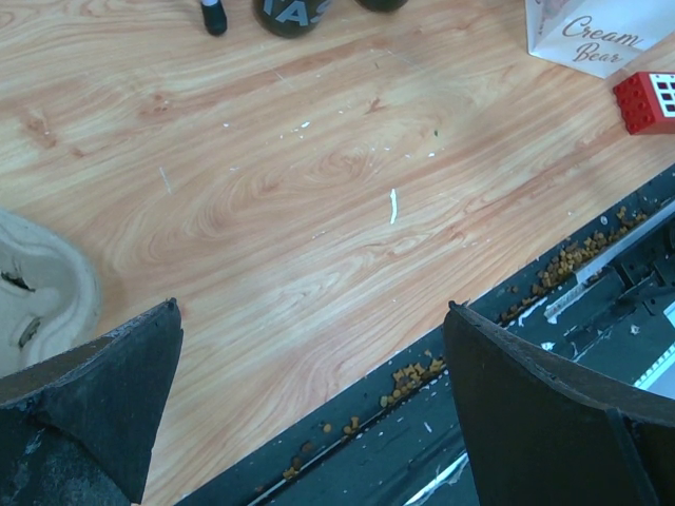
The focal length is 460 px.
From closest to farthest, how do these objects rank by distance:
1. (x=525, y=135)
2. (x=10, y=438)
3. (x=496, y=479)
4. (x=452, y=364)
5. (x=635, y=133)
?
(x=10, y=438) → (x=496, y=479) → (x=452, y=364) → (x=525, y=135) → (x=635, y=133)

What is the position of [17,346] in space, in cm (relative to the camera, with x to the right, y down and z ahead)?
(-18.9, 5.5, 25.7)

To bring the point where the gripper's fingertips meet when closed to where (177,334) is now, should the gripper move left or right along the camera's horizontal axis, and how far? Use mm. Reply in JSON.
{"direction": "left", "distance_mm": 43}

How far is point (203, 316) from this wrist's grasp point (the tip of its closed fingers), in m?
0.209

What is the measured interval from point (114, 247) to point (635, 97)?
575 mm

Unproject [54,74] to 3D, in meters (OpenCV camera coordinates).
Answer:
(-0.221, -0.140, 0.343)

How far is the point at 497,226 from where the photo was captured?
1.469ft

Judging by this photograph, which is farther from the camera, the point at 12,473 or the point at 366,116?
the point at 366,116

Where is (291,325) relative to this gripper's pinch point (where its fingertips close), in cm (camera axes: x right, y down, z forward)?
(-2.8, 3.8, 20.7)

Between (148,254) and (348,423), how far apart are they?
0.207 metres

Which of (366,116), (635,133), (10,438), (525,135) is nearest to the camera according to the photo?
(10,438)

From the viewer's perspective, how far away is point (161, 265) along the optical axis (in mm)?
334

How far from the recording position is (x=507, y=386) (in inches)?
3.99

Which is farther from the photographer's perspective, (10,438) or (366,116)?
(366,116)

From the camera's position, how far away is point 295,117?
15.92 inches

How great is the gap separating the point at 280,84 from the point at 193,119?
0.284ft

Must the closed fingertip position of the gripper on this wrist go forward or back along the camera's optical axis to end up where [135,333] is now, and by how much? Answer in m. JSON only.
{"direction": "back", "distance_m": 0.041}

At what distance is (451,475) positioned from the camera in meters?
0.364

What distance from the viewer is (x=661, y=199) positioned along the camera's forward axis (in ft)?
1.849

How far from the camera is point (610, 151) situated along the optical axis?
52.9cm

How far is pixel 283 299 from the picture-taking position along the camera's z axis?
0.359m

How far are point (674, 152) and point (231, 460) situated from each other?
60.6 cm

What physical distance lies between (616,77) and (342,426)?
1.727ft

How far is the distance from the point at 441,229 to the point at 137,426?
35.4 cm

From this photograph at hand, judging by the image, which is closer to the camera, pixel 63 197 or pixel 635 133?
pixel 63 197

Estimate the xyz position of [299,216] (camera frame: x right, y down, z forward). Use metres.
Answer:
(-0.033, -0.030, 0.381)

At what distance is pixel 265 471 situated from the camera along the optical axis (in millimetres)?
339
